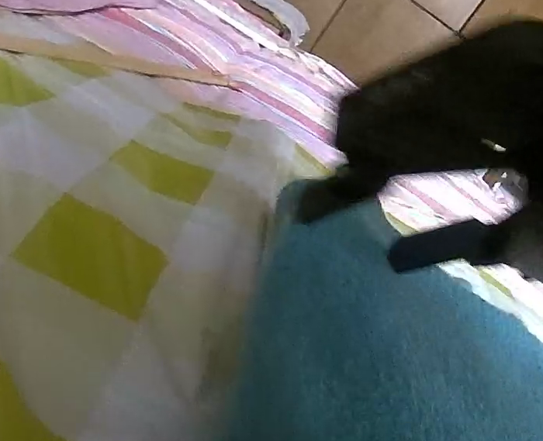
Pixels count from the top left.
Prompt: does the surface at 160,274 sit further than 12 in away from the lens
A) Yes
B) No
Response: B) No

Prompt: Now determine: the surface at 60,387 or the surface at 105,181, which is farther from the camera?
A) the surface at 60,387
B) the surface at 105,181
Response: B) the surface at 105,181

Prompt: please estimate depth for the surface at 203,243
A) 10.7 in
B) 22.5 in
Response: A) 10.7 in

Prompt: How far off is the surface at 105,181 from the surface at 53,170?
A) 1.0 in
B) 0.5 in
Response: A) 1.0 in

